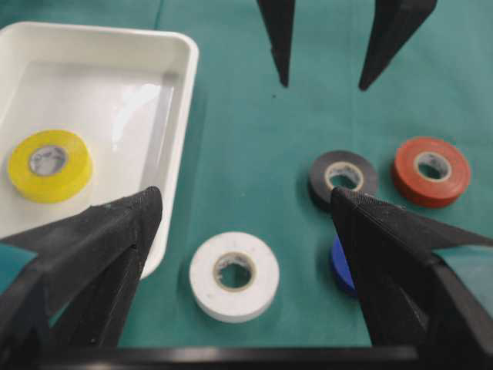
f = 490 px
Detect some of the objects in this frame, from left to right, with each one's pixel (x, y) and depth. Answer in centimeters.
yellow tape roll: [48, 166], 46.9 cm
white plastic tray: [127, 93], 54.3 cm
white tape roll: [222, 303], 40.2 cm
black tape roll: [353, 166], 48.1 cm
red tape roll: [452, 170], 47.9 cm

